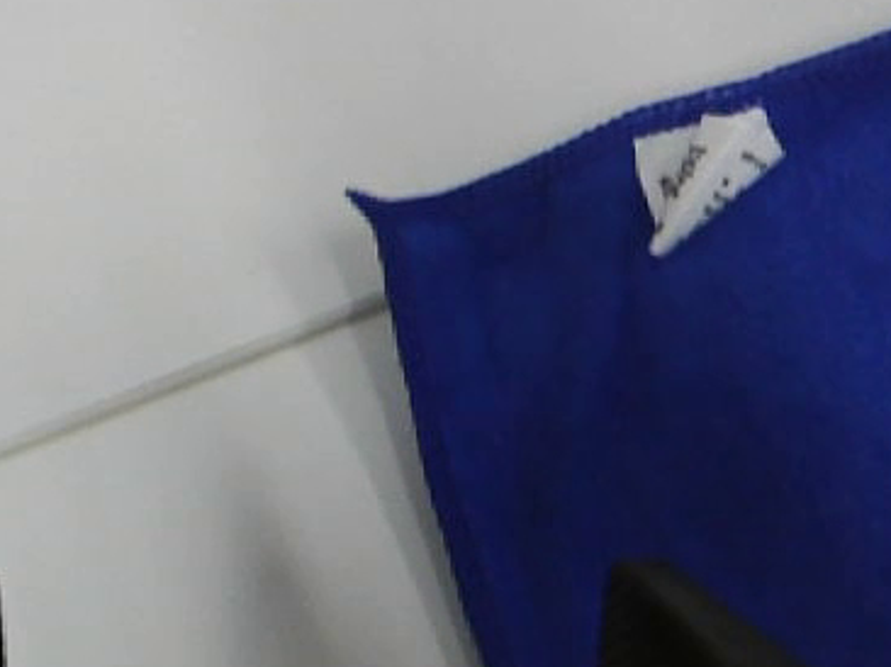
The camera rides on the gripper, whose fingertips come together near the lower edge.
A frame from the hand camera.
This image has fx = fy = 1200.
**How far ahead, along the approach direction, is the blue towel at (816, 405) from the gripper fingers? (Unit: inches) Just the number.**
3.5

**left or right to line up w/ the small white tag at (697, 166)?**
right

